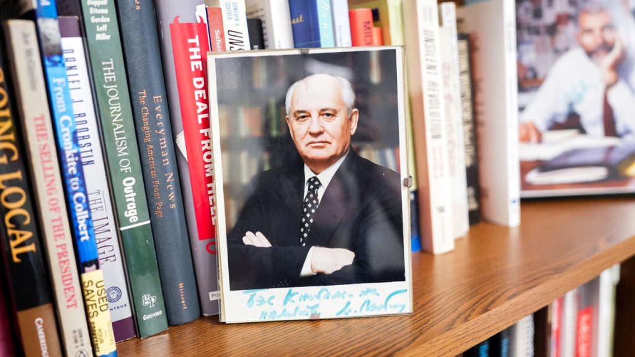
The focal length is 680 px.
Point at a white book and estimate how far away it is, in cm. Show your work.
Pixel: (97, 183)
Opposite edges: (77, 23), (125, 335)
Size in the image = √((125 - 77)² + (335 - 23)²) = 316 px
True size ≈ 21.2 cm
Depth = focal length · true size / size in the image = 680 · 21.2 / 316 = 45.6 cm
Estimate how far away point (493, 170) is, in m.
0.661
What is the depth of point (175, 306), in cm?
48.6
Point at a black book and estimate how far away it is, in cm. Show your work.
Pixel: (470, 129)
Opposite edges: (462, 33), (475, 222)
Size in the image = √((475 - 462)² + (222 - 33)²) = 189 px
True size ≈ 18.4 cm
Depth = focal length · true size / size in the image = 680 · 18.4 / 189 = 66.2 cm
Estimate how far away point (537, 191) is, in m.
0.724
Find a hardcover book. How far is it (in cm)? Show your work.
Pixel: (49, 196)
Opposite edges: (23, 30), (79, 353)
Size in the image = √((79 - 23)² + (353 - 30)²) = 328 px
True size ≈ 20.1 cm
Depth = focal length · true size / size in the image = 680 · 20.1 / 328 = 41.7 cm
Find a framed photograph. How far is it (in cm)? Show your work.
Pixel: (310, 182)
Opposite edges: (305, 51), (318, 317)
Size in the image = √((318 - 305)² + (317 - 51)²) = 266 px
True size ≈ 19.1 cm
Depth = focal length · true size / size in the image = 680 · 19.1 / 266 = 48.8 cm
